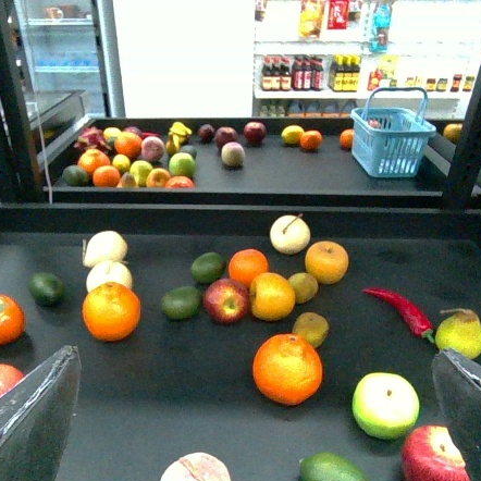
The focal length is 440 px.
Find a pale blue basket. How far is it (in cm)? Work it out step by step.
Position in the image: (387, 151)
Edges: (355, 132), (434, 132)
Apparent span = 434 - 355 = 79 px
Physical span ≈ 24.2 cm
Depth = focal length * physical span / apparent span = 440 * 24.2 / 79 = 134.8 cm
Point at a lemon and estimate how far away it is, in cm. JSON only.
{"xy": [291, 135], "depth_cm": 159.8}
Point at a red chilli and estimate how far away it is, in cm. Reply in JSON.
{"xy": [419, 323], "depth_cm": 71.9}
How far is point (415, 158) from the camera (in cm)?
129.5
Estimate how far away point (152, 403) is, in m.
0.617
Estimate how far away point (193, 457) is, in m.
0.477
